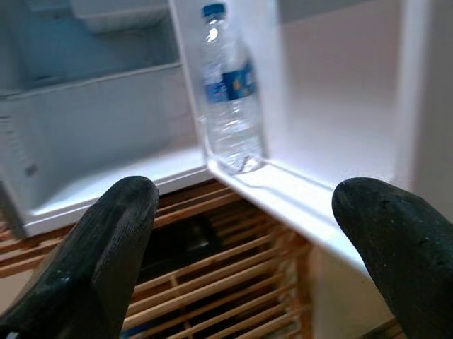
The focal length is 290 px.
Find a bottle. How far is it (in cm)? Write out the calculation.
Location: (233, 116)
Endpoints: (205, 90), (255, 85)
Size in pixels = √((255 - 205)² + (90 - 85)²) = 50 px
Actual size ≈ 6.1 cm
Distance = focal length × actual size / size in pixels = 290 × 6.1 / 50 = 35.4 cm
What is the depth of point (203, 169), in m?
0.501
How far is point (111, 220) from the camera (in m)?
0.069
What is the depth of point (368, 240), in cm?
8.4
